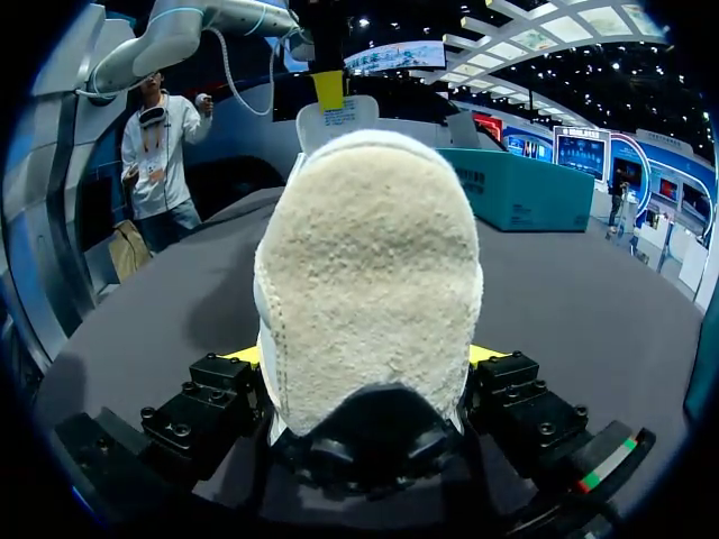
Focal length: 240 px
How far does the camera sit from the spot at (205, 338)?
The range from the camera to the spot at (205, 338) is 15.1 cm.

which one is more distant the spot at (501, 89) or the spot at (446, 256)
Of the spot at (501, 89) and the spot at (446, 256), the one sitting further away is the spot at (501, 89).

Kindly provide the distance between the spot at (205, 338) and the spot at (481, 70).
The spot at (205, 338) and the spot at (481, 70) sit about 611.7 cm from each other.

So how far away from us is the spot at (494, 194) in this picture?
Judging by eye, the spot at (494, 194) is 38.1 cm from the camera.

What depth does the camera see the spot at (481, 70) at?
Measured from the camera, the spot at (481, 70) is 357.4 cm away.

